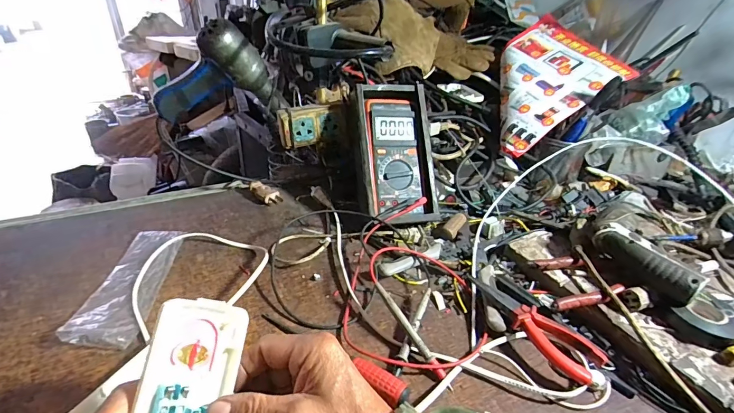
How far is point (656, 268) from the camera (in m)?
0.432
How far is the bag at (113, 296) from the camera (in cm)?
43.4
